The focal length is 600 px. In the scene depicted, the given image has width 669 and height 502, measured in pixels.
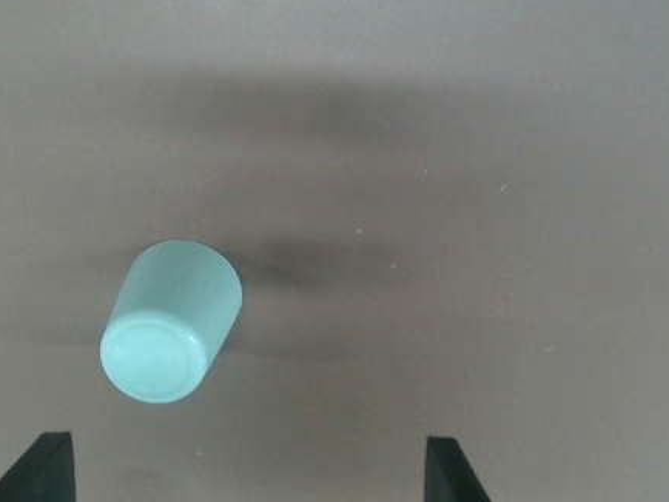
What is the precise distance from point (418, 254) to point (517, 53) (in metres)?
0.13

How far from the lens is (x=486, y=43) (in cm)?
33.6

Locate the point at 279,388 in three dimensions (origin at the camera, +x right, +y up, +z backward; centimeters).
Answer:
(-3.8, -9.5, -41.2)

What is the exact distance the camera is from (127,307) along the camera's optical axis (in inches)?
12.16

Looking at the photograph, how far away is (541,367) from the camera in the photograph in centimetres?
41.4

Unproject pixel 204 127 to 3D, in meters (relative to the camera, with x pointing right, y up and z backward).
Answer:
(-0.077, 0.073, -0.345)

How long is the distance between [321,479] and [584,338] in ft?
0.69

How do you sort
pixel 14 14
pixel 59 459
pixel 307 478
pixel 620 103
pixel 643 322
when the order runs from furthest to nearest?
pixel 307 478 > pixel 643 322 > pixel 620 103 > pixel 14 14 > pixel 59 459

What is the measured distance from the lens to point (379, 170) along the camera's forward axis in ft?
1.18

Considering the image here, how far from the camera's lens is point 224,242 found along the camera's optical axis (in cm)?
37.2

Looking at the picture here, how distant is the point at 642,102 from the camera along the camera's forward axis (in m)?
0.35

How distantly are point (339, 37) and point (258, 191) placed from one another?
10.1 cm

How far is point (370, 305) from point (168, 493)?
0.21 m

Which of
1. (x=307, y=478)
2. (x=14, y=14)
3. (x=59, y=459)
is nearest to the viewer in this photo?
(x=59, y=459)

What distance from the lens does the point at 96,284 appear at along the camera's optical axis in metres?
0.38

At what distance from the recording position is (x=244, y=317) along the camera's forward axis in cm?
39.2

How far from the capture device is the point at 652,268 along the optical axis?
0.39m

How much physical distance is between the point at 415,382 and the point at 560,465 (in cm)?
13.0

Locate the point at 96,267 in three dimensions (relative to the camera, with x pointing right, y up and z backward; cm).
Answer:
(-15.3, -1.0, -37.4)

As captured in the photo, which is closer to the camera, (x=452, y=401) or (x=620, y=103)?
(x=620, y=103)

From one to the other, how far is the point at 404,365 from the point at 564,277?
0.12m

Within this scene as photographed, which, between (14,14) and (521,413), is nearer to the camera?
(14,14)

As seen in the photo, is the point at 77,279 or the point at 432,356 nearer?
the point at 77,279
